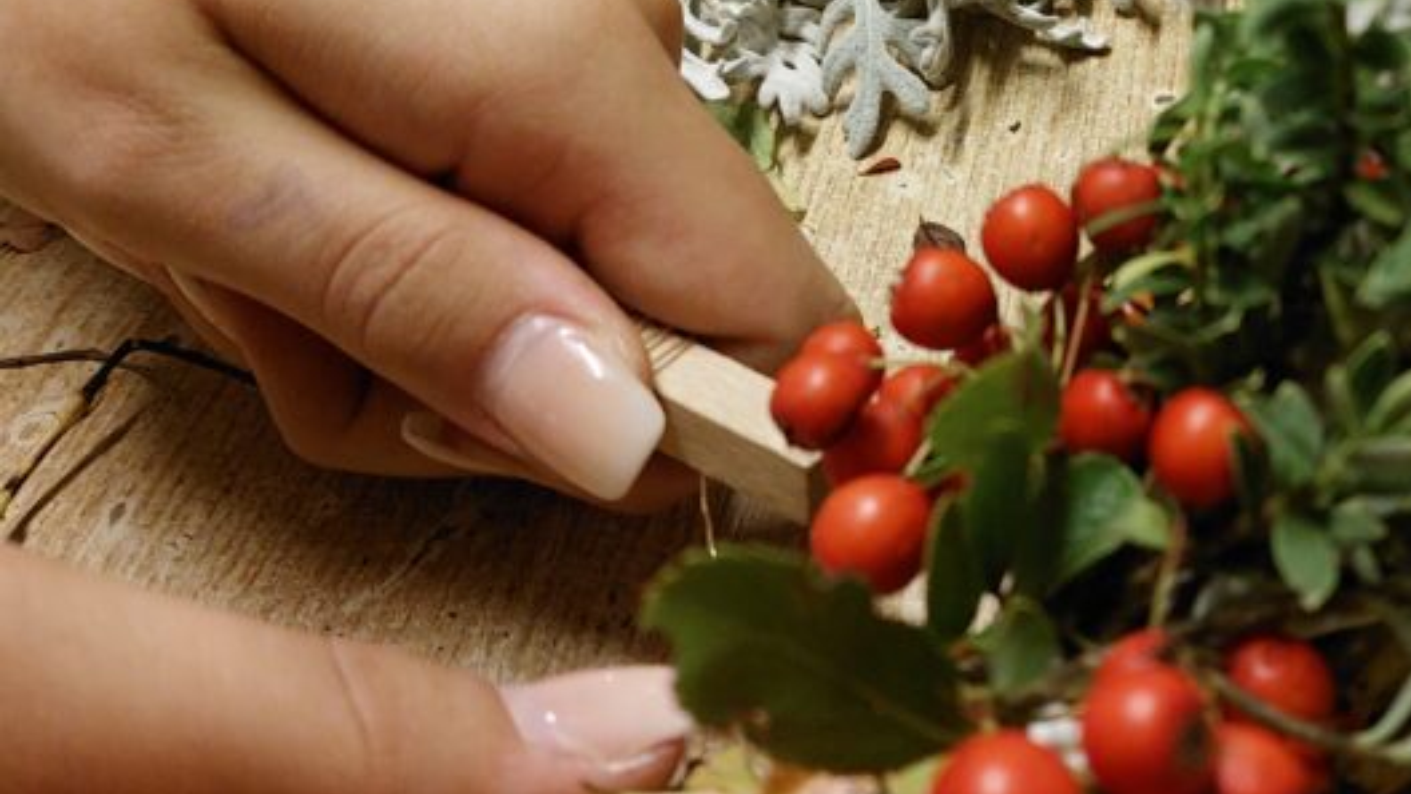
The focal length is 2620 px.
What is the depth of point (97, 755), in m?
0.236
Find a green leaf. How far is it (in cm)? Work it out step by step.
Location: (803, 661)
Edges: (653, 594), (963, 733)
Apparent span = √((963 − 653)² + (733 − 594)²) = 340 px
Physical span ≈ 2.9 cm
Distance = focal length × physical span ÷ apparent span = 2620 × 2.9 ÷ 340 = 22.3 cm
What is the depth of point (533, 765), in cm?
25.1
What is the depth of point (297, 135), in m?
0.285
